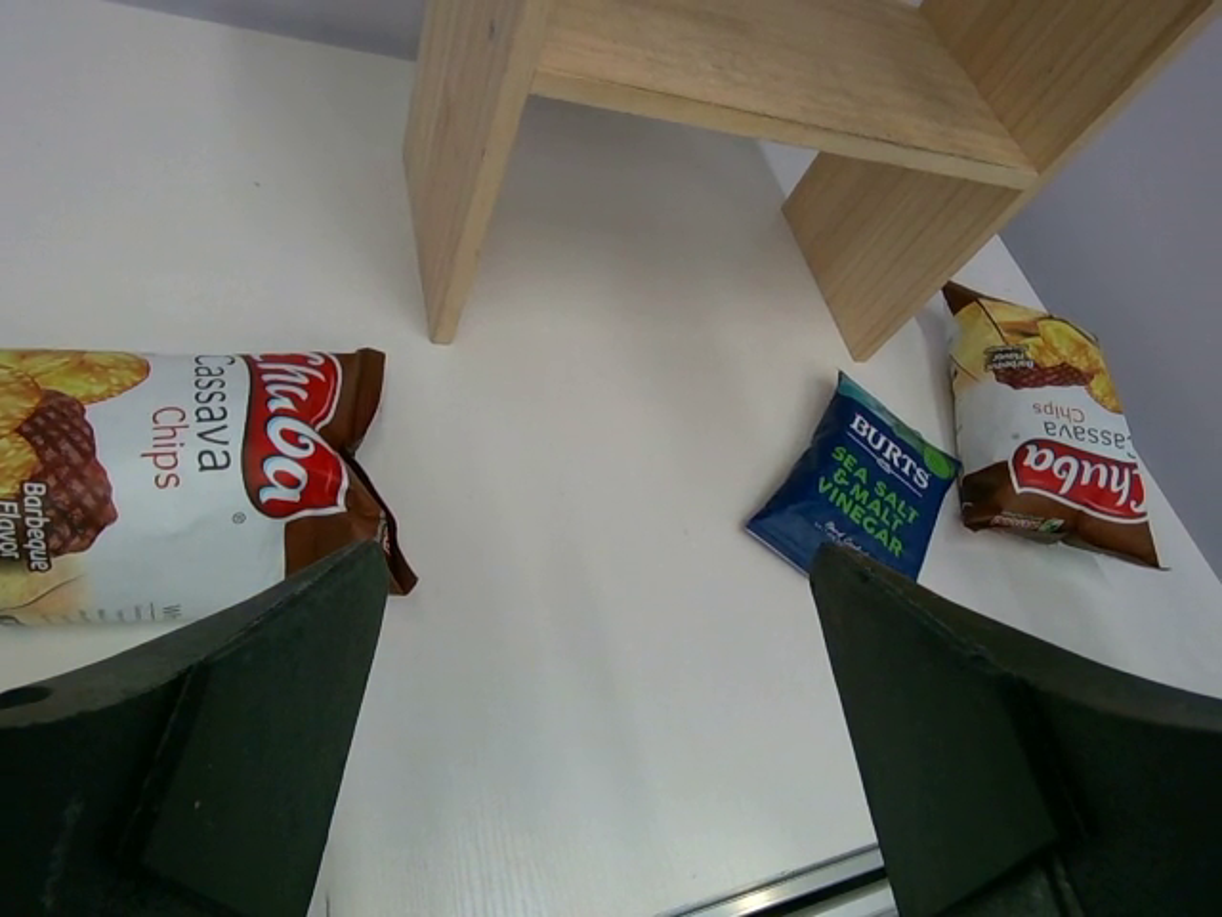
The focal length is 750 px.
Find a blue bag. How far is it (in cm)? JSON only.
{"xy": [867, 488], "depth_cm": 55.7}
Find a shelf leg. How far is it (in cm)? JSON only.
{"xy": [482, 46], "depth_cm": 39.2}
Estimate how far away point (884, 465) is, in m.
0.57
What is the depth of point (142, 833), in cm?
7.1
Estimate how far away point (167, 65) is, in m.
0.56
